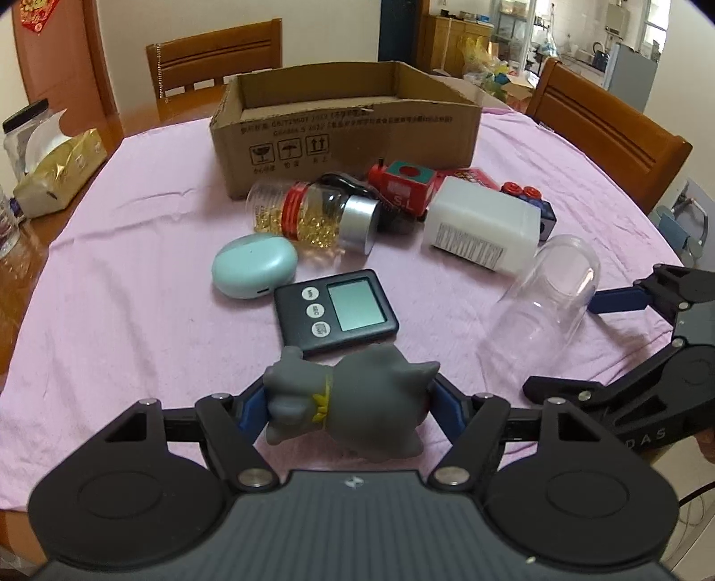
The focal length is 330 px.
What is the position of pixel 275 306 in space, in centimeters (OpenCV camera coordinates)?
(-5.1, 0.4, 21.2)

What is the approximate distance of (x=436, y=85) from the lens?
336mm

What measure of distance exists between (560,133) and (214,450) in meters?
0.766

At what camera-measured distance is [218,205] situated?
280 millimetres

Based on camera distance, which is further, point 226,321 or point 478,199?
point 478,199

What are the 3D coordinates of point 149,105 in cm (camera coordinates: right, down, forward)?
(-44.1, -42.3, 52.8)

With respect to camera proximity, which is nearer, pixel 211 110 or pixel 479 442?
pixel 479 442

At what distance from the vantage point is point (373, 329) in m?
0.196

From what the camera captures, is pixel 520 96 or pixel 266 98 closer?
pixel 266 98

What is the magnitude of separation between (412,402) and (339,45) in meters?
2.256

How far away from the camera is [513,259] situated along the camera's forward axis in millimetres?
218

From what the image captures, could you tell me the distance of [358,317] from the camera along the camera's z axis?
0.200m

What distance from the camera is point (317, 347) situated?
0.608 ft

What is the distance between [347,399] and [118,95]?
8.231ft

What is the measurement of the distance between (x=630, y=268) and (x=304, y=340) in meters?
0.324

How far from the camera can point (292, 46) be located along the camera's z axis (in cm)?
160.4

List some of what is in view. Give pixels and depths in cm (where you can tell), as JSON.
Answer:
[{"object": "gold tissue pack", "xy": [58, 174]}, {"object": "mint case", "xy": [253, 266], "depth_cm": 20.6}, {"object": "white bottle", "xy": [483, 224], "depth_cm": 21.9}, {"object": "black timer", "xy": [340, 311], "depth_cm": 20.2}, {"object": "red toy block", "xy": [407, 183], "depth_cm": 23.2}, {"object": "open cardboard box", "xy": [349, 130], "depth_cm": 26.1}]

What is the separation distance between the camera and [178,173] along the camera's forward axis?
0.320 m
